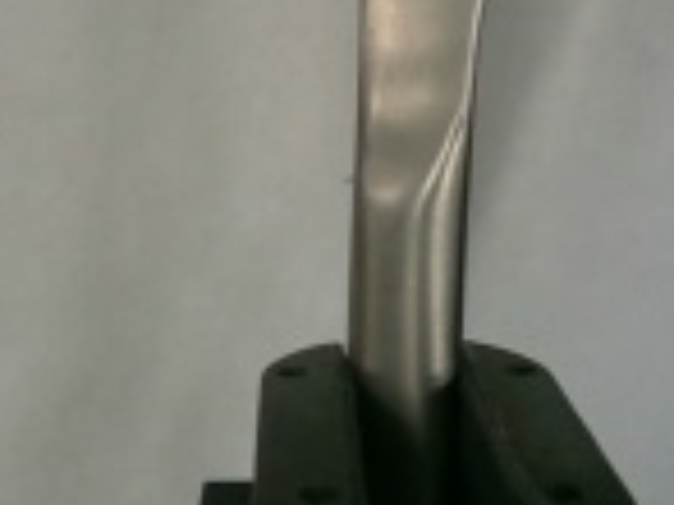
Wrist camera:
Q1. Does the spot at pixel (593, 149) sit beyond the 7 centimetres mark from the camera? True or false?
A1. True

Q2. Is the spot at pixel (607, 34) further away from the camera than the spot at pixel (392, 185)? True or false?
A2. True

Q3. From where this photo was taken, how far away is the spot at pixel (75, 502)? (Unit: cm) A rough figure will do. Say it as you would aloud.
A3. Fourteen centimetres

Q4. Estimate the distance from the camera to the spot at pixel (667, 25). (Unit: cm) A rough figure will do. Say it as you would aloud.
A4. Sixteen centimetres

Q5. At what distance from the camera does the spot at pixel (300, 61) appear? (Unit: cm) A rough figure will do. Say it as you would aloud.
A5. Fifteen centimetres

